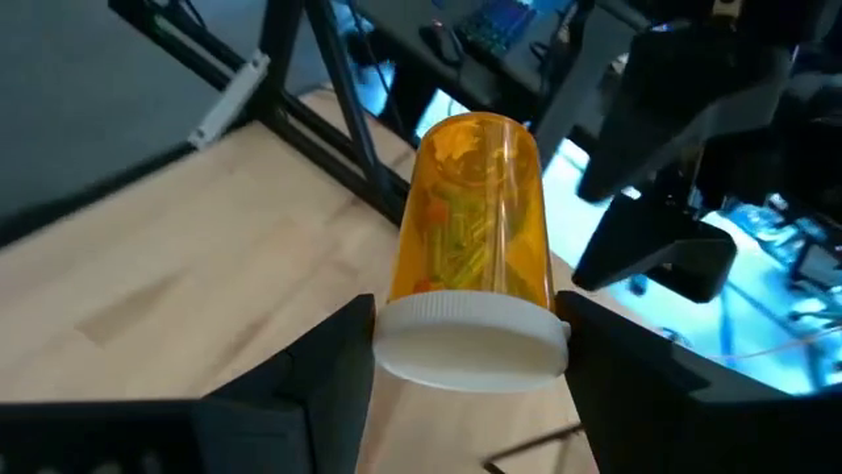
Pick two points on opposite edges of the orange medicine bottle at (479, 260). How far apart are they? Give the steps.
Actual span ≈ 7.8 cm
Endpoints: (466, 390), (494, 115)
Span in the image = sqrt((494 - 466)^2 + (390 - 115)^2) = 276 px
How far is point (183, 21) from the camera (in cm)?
64.4
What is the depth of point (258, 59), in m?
0.559
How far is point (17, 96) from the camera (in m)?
1.332
